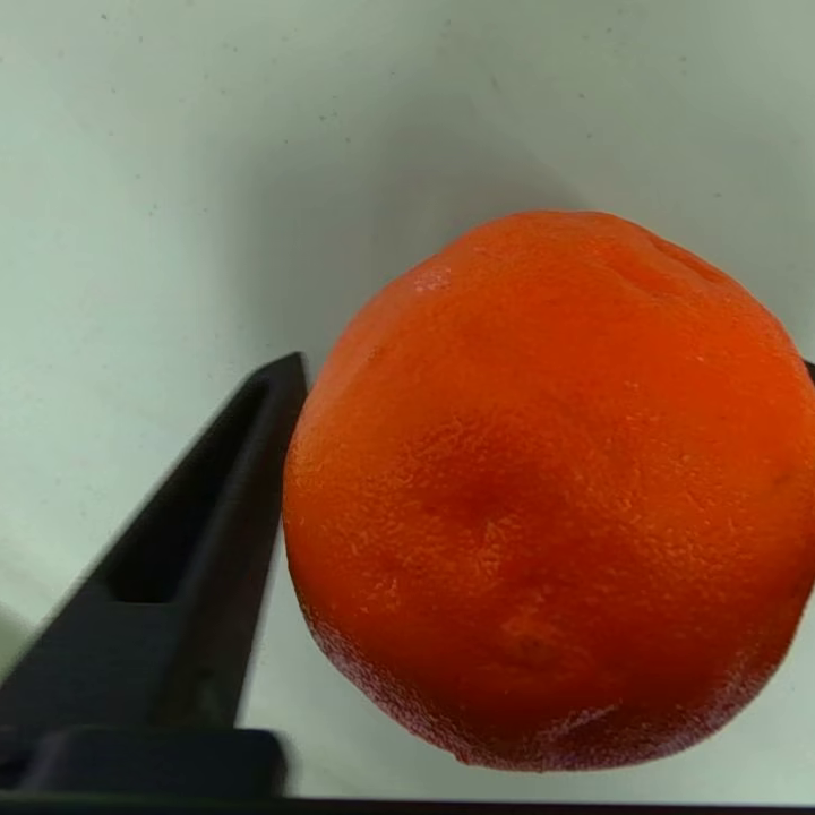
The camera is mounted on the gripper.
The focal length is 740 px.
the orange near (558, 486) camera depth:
6.7 centimetres
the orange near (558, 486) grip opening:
5.8 centimetres
